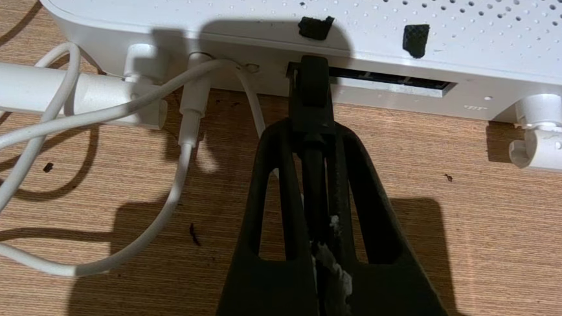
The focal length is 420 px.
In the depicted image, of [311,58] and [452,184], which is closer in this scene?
[311,58]

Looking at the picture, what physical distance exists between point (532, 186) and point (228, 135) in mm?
111

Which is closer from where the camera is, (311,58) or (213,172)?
(311,58)

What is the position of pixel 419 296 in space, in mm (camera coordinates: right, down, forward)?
(25, 25, 76)

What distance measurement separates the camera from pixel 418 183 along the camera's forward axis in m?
0.15

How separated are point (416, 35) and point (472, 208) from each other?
0.06m

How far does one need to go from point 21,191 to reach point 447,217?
0.14m

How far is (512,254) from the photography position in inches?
5.70

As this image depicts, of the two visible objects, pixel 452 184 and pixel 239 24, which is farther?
pixel 452 184

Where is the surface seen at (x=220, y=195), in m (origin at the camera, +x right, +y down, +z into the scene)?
(-0.021, 0.013, 0.144)

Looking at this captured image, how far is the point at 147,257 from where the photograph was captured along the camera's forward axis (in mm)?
136

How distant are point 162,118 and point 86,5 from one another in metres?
0.04

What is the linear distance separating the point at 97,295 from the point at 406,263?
0.322ft

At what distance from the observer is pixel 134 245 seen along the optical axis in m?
0.12

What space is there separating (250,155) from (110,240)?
2.14 inches

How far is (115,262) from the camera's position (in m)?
0.11

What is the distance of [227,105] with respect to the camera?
15.3 centimetres

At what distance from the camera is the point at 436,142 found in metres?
0.16

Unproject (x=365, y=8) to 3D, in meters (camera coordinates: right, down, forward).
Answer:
(0.026, -0.045, 0.128)

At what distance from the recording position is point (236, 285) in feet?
0.26

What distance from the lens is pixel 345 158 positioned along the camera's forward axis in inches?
4.15
